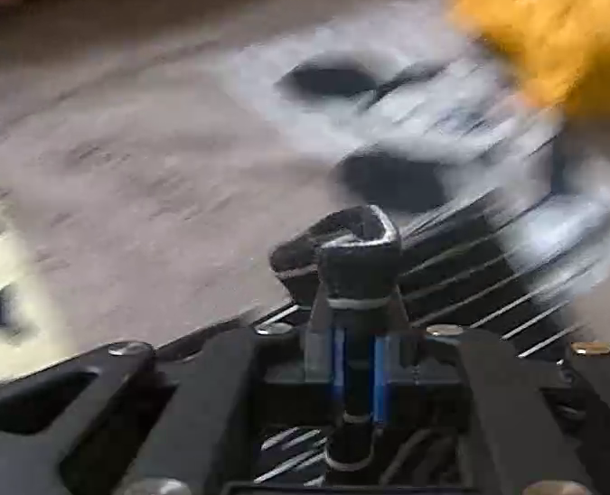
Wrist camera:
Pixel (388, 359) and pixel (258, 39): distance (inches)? 15.6 inches
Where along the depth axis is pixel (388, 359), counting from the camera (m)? 0.110 meters
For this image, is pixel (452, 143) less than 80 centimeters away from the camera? yes
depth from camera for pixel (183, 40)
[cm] 46.2 centimeters
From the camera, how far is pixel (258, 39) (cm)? 46.6 centimeters
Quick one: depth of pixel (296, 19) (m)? 0.487 meters
